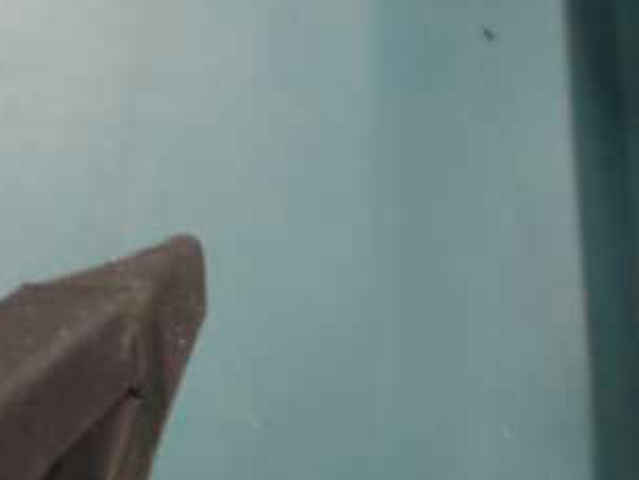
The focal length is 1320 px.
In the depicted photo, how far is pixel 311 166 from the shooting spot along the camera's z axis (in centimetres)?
29.2

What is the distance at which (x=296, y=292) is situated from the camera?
0.27 metres

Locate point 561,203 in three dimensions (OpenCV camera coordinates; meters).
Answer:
(0.054, -0.008, 0.294)

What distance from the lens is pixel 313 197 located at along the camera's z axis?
0.943 ft

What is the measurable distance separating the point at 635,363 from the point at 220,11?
0.13 m

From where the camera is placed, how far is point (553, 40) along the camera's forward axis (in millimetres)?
325

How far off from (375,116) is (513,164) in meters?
0.03

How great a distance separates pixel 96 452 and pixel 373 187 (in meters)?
0.16

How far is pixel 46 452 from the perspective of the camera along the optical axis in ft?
0.38

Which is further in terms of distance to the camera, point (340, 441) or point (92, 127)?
point (92, 127)

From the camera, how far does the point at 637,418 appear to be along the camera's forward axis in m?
0.26

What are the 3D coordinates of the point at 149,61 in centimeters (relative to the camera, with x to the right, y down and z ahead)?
(-3.9, -4.1, 30.6)

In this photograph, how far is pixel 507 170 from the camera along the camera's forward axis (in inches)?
11.74

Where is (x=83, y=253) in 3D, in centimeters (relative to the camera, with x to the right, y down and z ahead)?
(-4.8, 0.3, 27.2)

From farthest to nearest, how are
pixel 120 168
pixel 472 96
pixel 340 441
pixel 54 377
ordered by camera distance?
1. pixel 472 96
2. pixel 120 168
3. pixel 340 441
4. pixel 54 377

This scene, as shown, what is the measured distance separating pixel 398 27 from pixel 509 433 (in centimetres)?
11.2

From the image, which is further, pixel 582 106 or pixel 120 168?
pixel 582 106

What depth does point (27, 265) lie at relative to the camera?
0.883 ft

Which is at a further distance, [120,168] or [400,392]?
[120,168]

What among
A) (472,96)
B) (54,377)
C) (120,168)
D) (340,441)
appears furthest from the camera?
(472,96)

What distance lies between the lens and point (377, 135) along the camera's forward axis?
30.0cm

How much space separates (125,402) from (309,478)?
4.32 inches

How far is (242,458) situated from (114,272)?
11.2 cm
